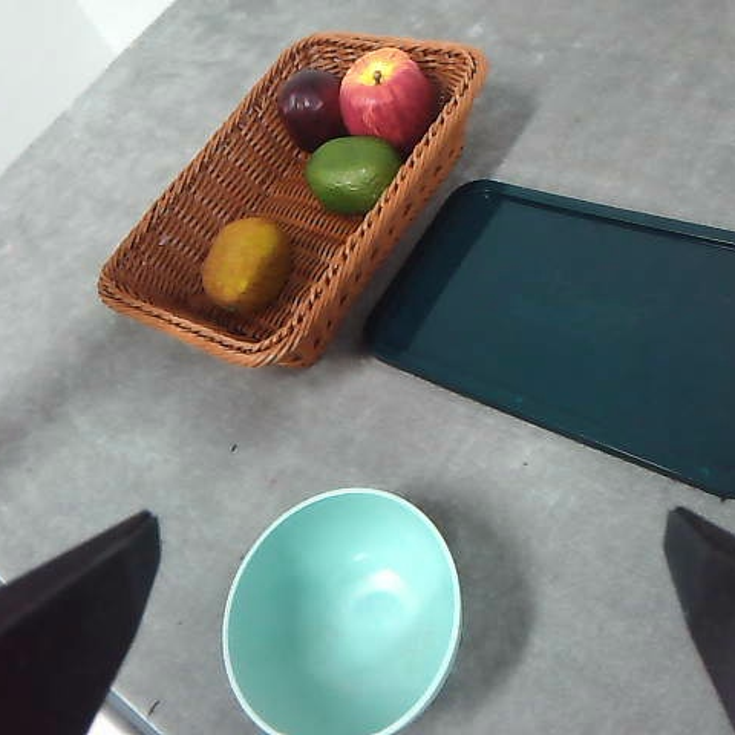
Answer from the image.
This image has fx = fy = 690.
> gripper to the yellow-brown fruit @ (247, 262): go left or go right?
Left
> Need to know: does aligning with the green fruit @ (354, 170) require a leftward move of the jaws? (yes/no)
Yes
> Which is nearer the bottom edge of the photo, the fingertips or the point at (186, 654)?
The point at (186, 654)
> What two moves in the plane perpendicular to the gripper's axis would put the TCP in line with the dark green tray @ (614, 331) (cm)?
Right: 12.3 cm, then down: 6.0 cm
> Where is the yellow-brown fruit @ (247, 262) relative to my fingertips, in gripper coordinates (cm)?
Left: 11.4 cm, then down: 3.4 cm, then forward: 36.6 cm
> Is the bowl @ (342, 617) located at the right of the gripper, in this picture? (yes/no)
No
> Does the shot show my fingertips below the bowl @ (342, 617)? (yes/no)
No
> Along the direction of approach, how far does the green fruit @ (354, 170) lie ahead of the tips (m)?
0.397 m
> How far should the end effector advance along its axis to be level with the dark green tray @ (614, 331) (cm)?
29.4 cm
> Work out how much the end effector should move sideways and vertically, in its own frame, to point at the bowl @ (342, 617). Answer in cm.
Left: 3.8 cm, then down: 19.2 cm
